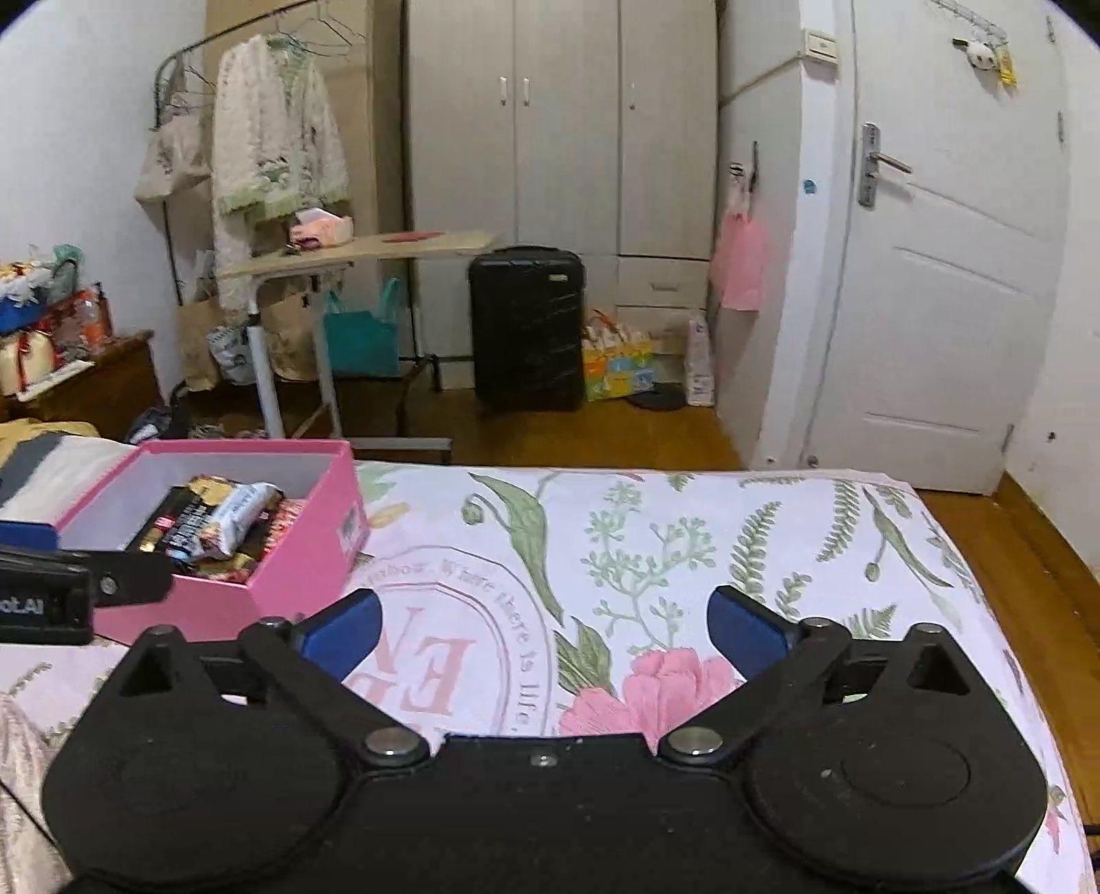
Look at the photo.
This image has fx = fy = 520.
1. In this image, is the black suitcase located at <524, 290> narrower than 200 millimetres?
nope
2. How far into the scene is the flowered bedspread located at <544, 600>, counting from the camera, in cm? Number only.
42.9
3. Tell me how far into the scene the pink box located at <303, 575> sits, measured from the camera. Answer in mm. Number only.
369
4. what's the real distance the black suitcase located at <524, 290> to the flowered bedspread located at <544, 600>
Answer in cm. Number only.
126.9
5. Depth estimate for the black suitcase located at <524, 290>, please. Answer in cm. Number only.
150.5
